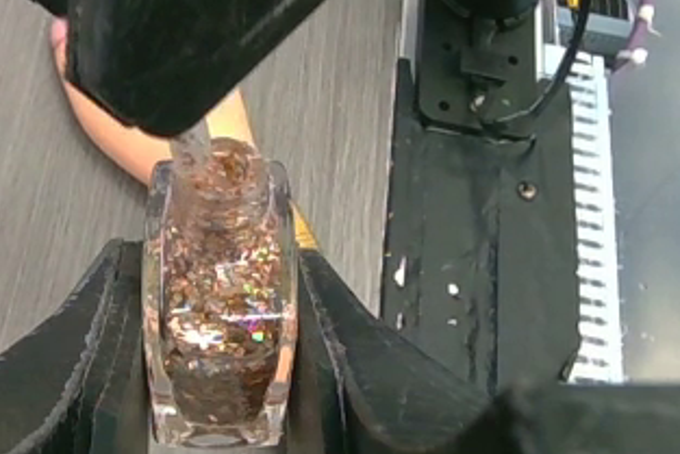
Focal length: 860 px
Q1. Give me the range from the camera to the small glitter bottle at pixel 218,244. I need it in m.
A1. The small glitter bottle at pixel 218,244 sits about 0.110 metres away.

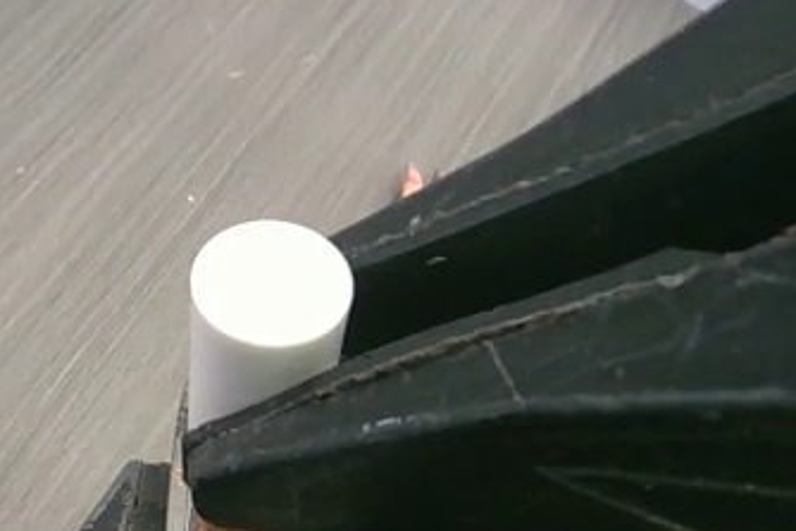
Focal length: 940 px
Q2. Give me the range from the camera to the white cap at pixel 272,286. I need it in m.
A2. The white cap at pixel 272,286 sits about 0.088 metres away.

